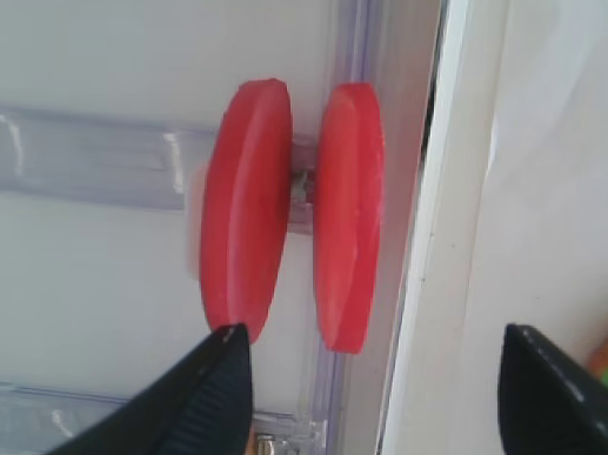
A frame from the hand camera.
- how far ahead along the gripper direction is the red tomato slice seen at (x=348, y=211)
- approximately 0.030 m
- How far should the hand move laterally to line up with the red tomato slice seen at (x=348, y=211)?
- left 0.006 m
